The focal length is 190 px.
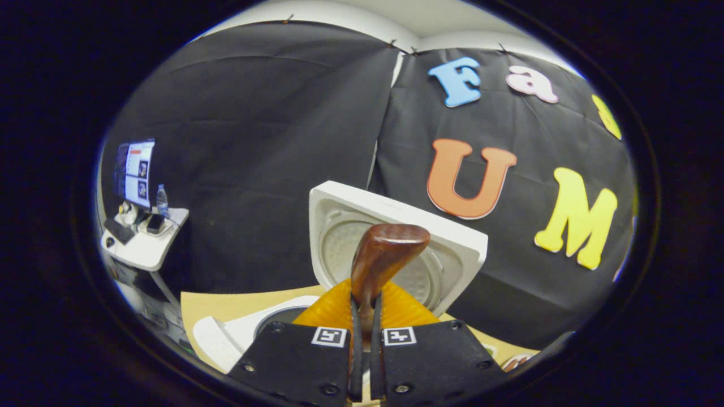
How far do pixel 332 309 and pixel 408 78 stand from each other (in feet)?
3.444

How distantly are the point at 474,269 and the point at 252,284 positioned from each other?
1220 mm

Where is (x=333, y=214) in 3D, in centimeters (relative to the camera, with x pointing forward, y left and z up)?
(23.7, 3.9, -1.1)

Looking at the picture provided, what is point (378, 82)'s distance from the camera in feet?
2.218

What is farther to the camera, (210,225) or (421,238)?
(210,225)

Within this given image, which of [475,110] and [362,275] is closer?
[362,275]

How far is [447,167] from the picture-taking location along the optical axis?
0.612 metres

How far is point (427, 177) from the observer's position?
26.30 inches

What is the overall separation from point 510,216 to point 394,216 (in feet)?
1.760

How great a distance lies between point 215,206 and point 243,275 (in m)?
0.514

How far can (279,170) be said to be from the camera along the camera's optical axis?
774 millimetres

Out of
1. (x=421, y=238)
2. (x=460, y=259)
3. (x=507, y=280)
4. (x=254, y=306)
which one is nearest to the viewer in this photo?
(x=421, y=238)

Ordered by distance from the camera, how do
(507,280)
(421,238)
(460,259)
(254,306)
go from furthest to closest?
(507,280)
(254,306)
(460,259)
(421,238)

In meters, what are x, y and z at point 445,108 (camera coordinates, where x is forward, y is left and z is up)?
(0.604, -0.356, 0.482)

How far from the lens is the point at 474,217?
543 millimetres

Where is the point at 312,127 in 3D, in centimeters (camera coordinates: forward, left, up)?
(69.7, 22.0, 39.5)

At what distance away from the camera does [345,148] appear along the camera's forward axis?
725mm

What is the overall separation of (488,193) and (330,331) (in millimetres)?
646

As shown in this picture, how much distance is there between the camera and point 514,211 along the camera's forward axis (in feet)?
1.458

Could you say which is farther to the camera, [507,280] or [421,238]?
[507,280]

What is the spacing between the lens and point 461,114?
22.11 inches

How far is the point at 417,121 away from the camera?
69.0 cm

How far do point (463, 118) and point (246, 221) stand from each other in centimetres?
119.4
